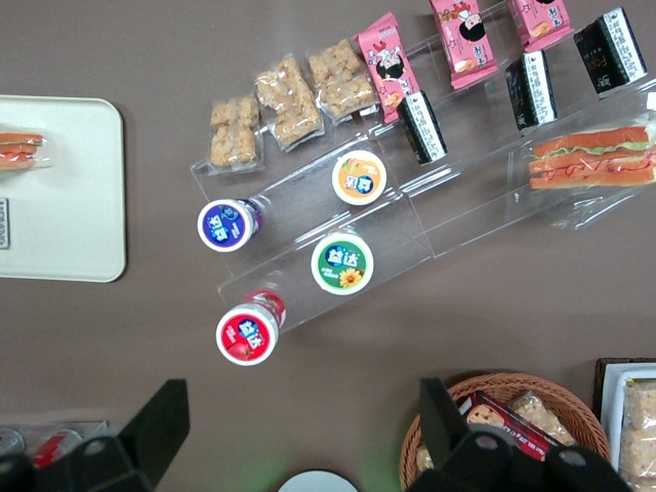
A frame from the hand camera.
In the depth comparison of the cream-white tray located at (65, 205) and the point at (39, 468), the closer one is the point at (39, 468).
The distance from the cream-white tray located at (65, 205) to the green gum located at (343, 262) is 18.9 inches.
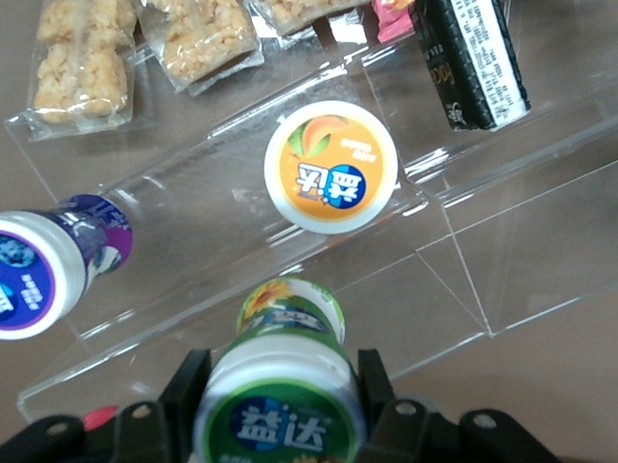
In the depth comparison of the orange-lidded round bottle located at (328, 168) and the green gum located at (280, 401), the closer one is the green gum.
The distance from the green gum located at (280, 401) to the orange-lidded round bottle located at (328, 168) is 3.5 inches.
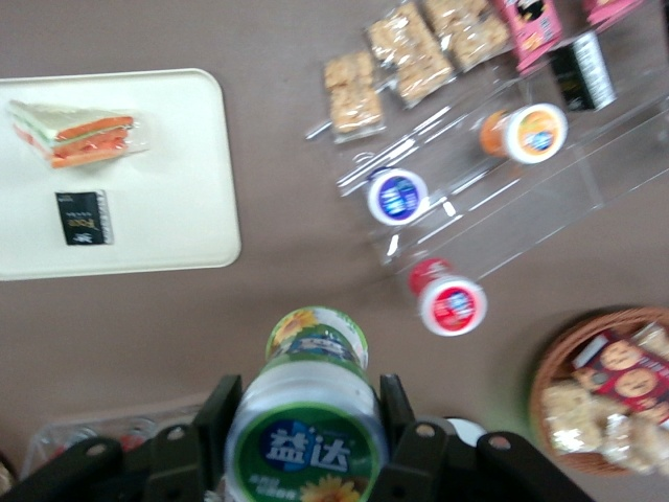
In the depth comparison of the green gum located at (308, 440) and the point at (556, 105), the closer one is the green gum located at (308, 440).
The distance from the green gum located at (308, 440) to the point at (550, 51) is 18.6 inches.
